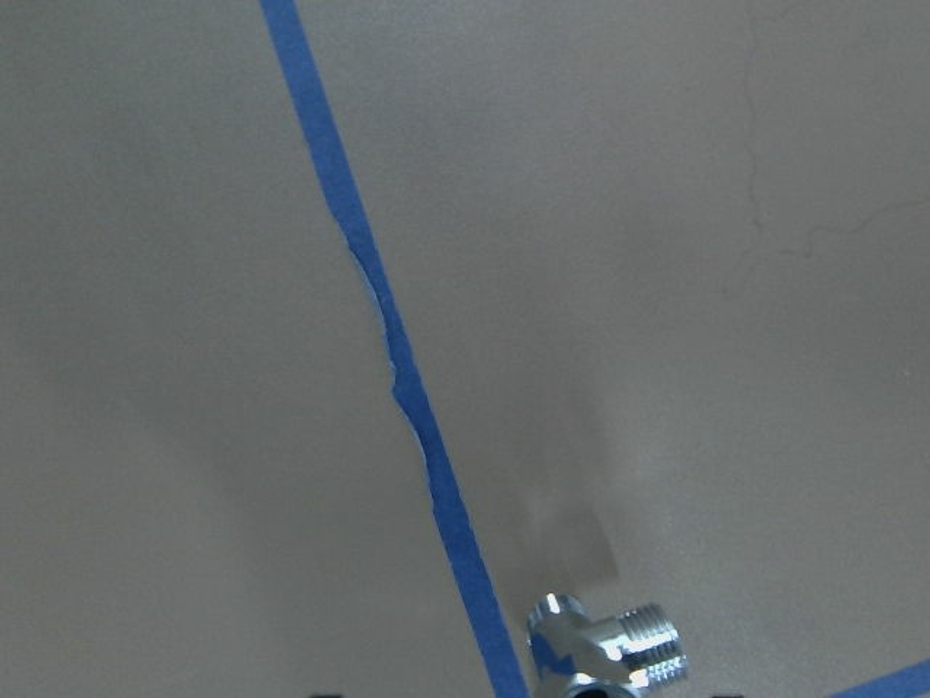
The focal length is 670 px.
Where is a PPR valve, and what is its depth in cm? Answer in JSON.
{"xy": [625, 655], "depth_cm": 17.2}
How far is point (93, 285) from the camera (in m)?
0.202
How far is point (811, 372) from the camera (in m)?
0.213
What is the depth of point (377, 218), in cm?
20.5
